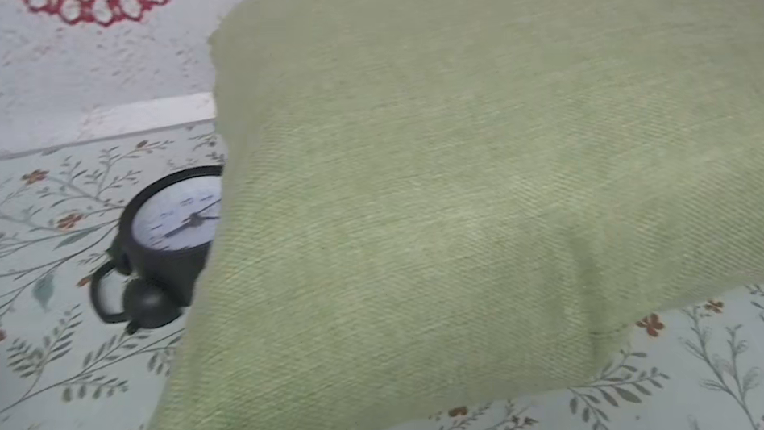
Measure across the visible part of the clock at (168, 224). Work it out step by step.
Physical span ≈ 10.4 cm
Edge pixels: (125, 323), (193, 168)
Span in pixels = √((193 - 125)² + (323 - 168)²) = 169 px
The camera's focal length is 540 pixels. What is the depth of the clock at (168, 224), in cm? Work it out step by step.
Depth = focal length × physical span / span in pixels = 540 × 10.4 / 169 = 33.2 cm
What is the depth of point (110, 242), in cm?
38.7
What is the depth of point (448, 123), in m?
0.25
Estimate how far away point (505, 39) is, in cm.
29.1
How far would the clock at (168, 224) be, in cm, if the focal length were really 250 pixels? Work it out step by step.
Depth = focal length × physical span / span in pixels = 250 × 10.4 / 169 = 15.4 cm
